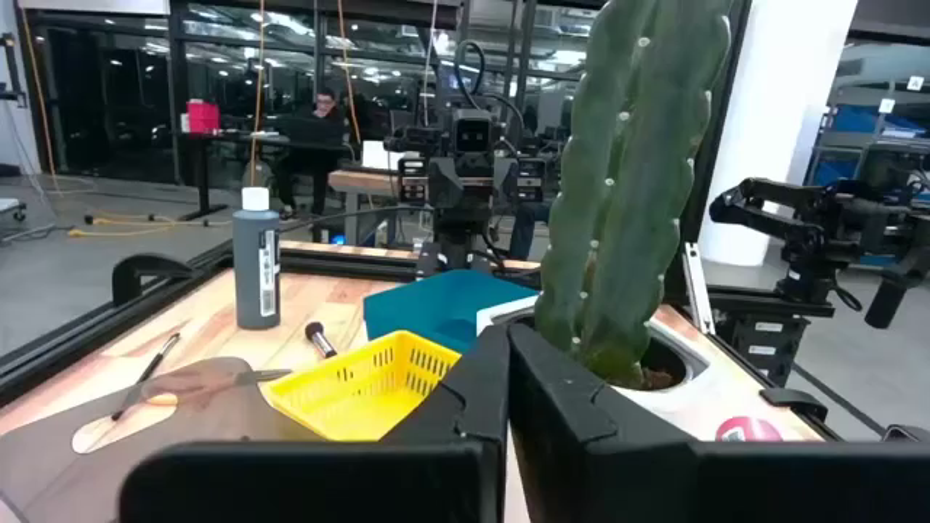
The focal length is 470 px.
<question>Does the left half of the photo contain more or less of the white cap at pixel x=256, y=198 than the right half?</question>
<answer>More.</answer>
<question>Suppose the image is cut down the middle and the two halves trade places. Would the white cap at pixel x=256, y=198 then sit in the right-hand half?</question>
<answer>Yes.</answer>
